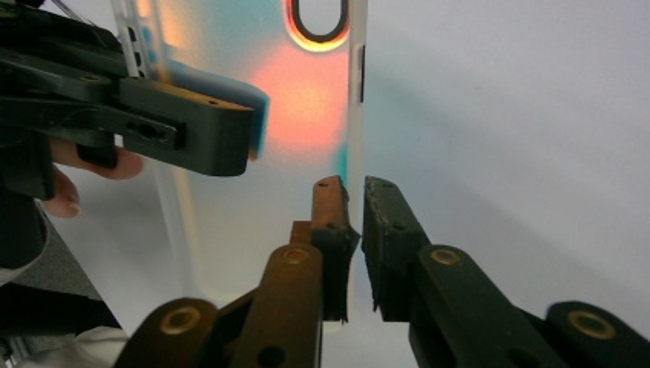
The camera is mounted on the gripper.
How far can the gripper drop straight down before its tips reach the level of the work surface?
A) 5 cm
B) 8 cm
B) 8 cm
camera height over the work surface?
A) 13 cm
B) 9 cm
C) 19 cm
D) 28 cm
C) 19 cm
